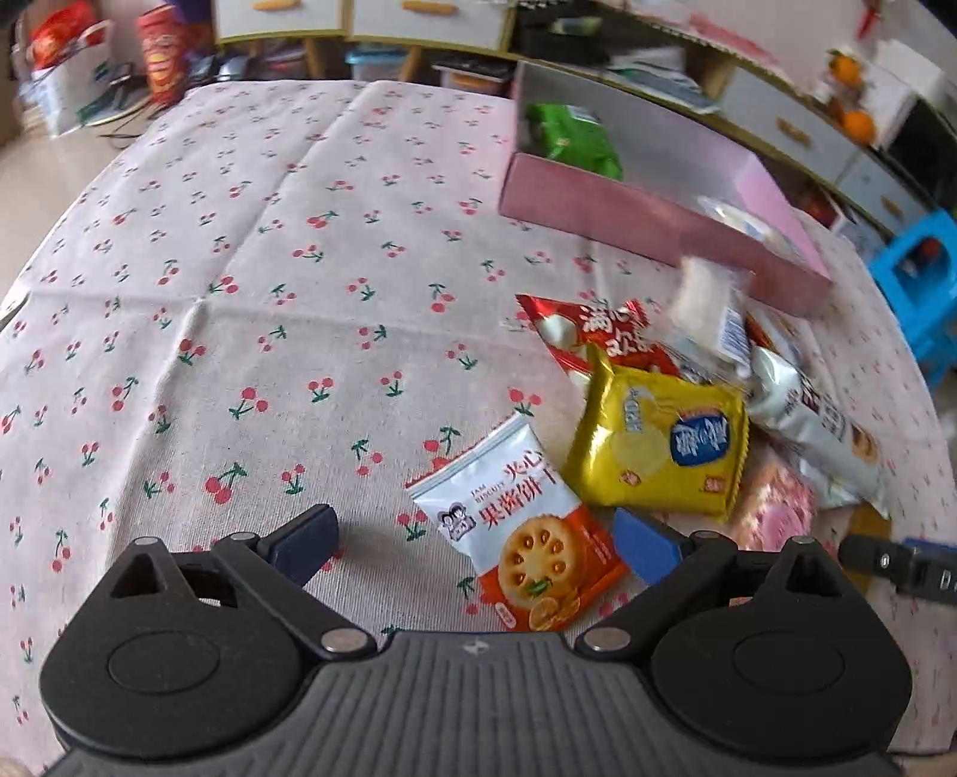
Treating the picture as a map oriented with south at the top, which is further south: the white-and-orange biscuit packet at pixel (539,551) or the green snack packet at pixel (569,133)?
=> The green snack packet.
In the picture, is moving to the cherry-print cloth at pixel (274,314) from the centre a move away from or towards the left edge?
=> Towards.
